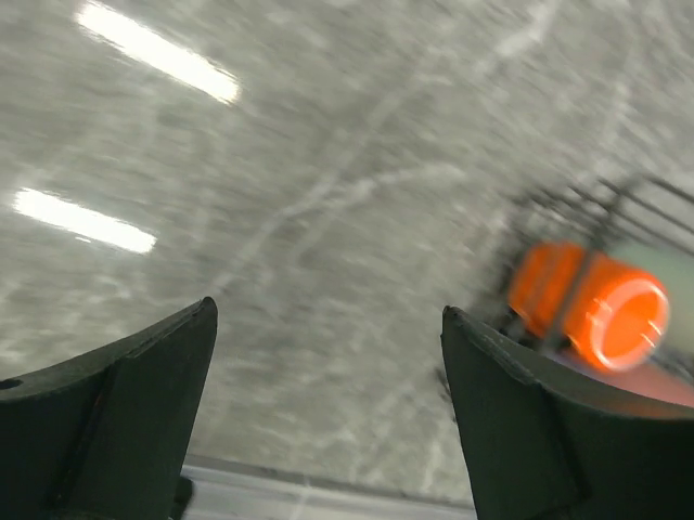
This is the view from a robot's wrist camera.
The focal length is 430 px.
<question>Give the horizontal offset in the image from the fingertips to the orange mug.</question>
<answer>Right 8.2 inches.</answer>
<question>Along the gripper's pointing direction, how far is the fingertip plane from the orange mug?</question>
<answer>3.5 inches.</answer>
